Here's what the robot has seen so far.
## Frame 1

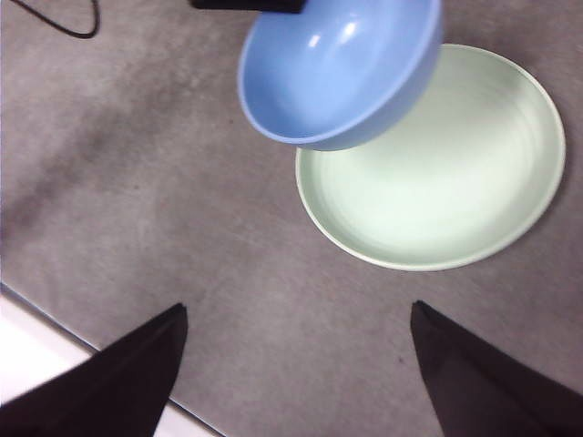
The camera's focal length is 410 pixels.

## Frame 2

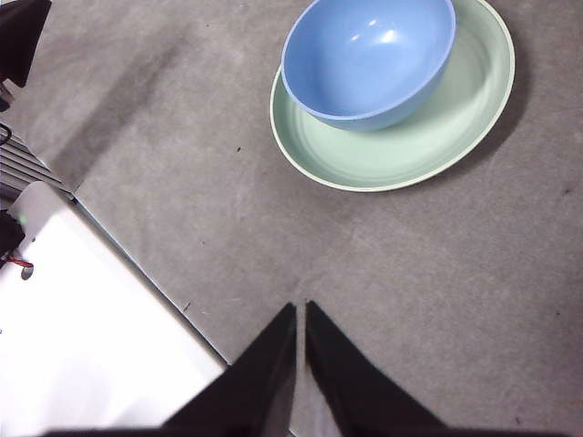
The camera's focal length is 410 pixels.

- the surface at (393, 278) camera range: 31.0 centimetres
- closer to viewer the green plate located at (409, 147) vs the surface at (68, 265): the green plate located at (409, 147)
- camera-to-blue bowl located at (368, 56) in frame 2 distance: 37.0 centimetres
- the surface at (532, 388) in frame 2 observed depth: 25.6 centimetres
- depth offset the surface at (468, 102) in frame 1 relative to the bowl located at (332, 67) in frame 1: 4.8 centimetres
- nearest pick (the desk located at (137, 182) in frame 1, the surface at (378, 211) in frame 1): the surface at (378, 211) in frame 1
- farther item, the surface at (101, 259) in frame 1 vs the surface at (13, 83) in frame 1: the surface at (13, 83) in frame 1
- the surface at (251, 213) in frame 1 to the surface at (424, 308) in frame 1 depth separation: 26.4 centimetres
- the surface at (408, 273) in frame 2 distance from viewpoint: 30.6 centimetres
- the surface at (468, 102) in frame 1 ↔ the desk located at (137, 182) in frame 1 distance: 33.3 centimetres
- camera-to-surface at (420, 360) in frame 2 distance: 28.5 centimetres
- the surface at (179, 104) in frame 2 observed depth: 45.9 centimetres
